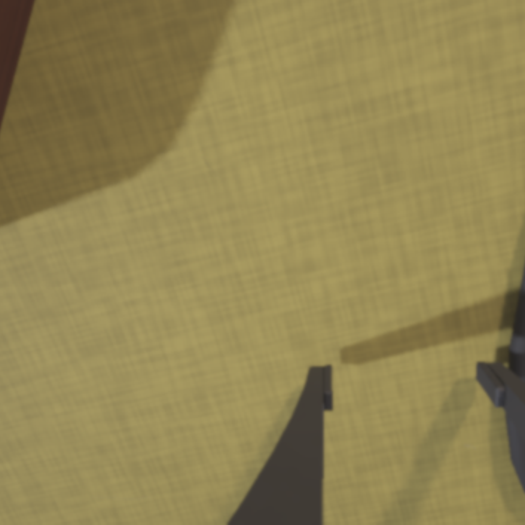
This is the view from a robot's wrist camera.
Input: how far left-right is the spot at (307, 347) relative to the hand
(Unit: centimetres) Reply in plain English.
Output: For the spot at (307, 347): 2.9 centimeters left.
Input: Along the gripper's forward direction, how far do the fingertips have left to the spot at (307, 347)? (Unit: centimetres) Reply in plain English.
Output: It's 0.5 centimeters.
Input: How much up or down, in gripper terms, separates the jaws' aim from the spot at (307, 347)? (Unit: centimetres) Reply in plain English.
Output: Just 0.5 centimeters up.
